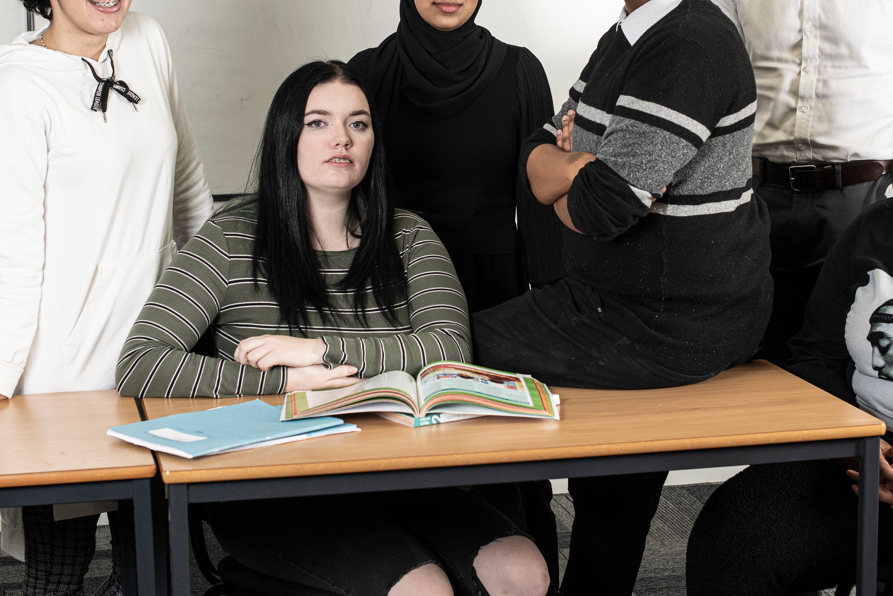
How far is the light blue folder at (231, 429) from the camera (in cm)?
159.3
